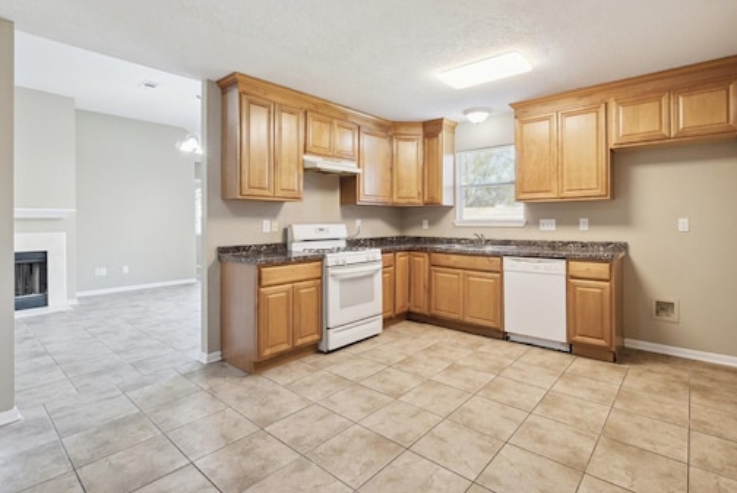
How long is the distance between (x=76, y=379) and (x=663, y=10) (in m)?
4.94

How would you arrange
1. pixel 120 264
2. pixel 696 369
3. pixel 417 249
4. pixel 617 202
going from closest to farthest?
pixel 696 369 < pixel 617 202 < pixel 417 249 < pixel 120 264

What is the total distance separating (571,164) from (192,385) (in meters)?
3.87

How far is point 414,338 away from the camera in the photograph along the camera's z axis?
4137mm

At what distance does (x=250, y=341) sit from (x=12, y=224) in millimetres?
1751

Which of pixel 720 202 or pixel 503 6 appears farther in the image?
pixel 720 202

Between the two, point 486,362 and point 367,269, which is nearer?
point 486,362

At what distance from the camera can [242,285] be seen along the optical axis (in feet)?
11.2

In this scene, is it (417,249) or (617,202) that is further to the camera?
(417,249)

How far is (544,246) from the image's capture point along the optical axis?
13.6ft

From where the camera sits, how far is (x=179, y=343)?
417cm

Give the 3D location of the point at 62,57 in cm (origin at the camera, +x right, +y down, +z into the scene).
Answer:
(-312, -195, 402)

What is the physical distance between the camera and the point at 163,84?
4.74 meters

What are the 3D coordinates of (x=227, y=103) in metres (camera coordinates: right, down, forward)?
(-1.28, -1.33, 3.53)

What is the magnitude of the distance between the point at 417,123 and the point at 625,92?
2.36 metres

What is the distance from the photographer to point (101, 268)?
21.9 feet

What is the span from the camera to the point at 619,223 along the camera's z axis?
12.0 ft

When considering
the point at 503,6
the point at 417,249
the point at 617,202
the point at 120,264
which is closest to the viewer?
the point at 503,6

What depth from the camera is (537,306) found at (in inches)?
144

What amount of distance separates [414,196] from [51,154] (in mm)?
4991

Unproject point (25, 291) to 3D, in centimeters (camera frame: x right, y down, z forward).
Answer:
(-461, 58, 557)

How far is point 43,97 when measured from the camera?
531 centimetres

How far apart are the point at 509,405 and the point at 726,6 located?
283 cm
